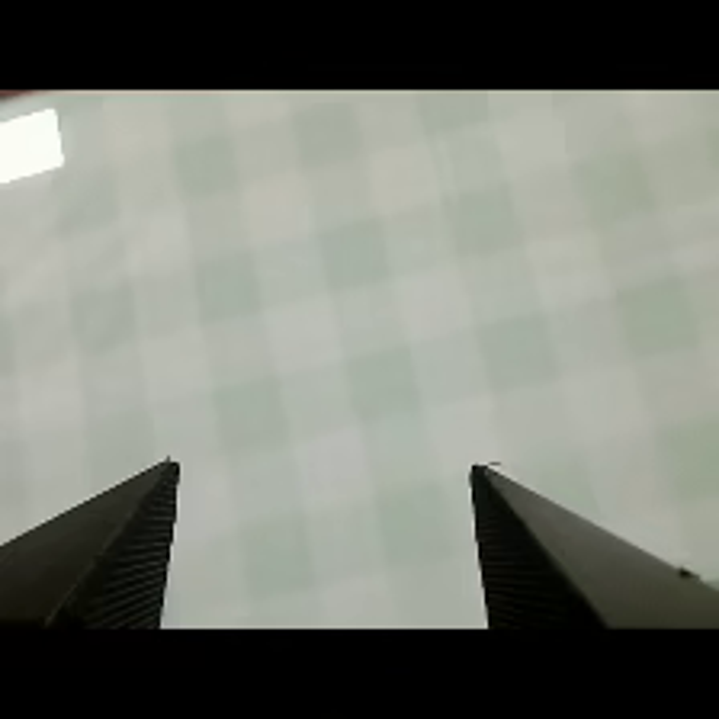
How far back from the lens is the surface at x=146, y=367? Tell me briefly. 455 millimeters or so.
i need the depth for the surface at x=608, y=165
Tell me briefly. Its depth is about 449 millimeters.
Report the point-to-point distance between the surface at x=187, y=569 and the surface at x=264, y=239. Tell me briefly. They're about 197 millimeters apart.
Is it more than 200 millimeters from the camera to the surface at x=187, y=569? Write 1 for yes and 0 for no. 1
How far off is the surface at x=264, y=239 from whoever took this picture? Tell me briefly. Maybe 463 millimeters.
Give me the range from the camera to the surface at x=524, y=274. Tell me briefly. 442 millimeters or so.
